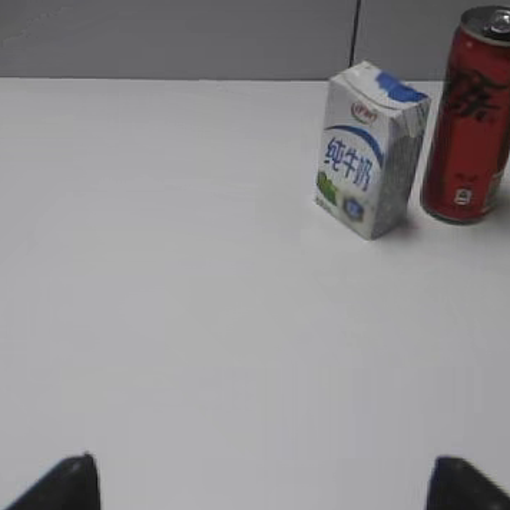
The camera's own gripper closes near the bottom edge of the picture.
Would you need to slide right to line up with the milk carton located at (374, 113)?
Answer: Yes
Quick one: in the hand's frame, is the milk carton up or down from the tool line, and how far? Use a full sentence.
Answer: From the hand camera's perspective, the milk carton is offset from the gripper centerline by 3.5 centimeters up.
Please estimate how far the milk carton lies ahead of the gripper tips along its pointing axis. Use a full sentence.
Answer: Depth-wise, along the approach, the milk carton lies in front of the fingers by 35.9 centimeters.
